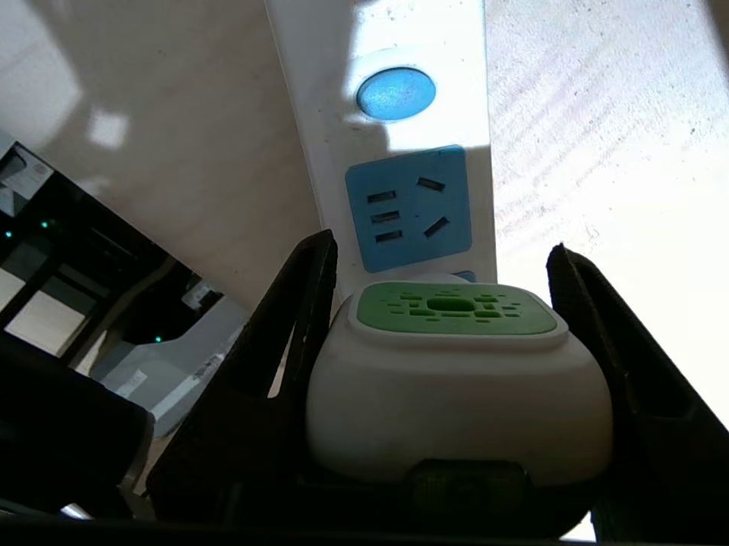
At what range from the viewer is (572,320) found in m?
0.105

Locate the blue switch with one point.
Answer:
[395, 93]

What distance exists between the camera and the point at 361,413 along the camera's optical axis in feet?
0.234

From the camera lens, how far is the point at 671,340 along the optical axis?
0.242 metres

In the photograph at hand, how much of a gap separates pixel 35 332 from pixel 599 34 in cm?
82.1

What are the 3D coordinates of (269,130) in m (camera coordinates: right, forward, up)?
(-0.032, 0.171, 0.049)

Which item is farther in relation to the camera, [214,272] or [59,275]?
[59,275]

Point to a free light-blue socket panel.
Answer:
[408, 208]

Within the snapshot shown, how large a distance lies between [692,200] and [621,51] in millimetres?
77

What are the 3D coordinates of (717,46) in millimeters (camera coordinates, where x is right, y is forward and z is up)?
(132, 171, 85)

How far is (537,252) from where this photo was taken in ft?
0.679

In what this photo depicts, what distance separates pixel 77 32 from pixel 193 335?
0.727 meters

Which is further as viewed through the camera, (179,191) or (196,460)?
(179,191)

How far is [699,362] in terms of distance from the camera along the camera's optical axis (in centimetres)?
25.2

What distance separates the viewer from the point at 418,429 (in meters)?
0.069

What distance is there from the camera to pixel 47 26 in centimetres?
15.0

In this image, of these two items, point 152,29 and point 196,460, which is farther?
point 152,29

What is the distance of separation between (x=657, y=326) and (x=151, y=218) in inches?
9.28

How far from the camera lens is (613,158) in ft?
0.618

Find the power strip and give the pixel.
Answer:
(443, 30)
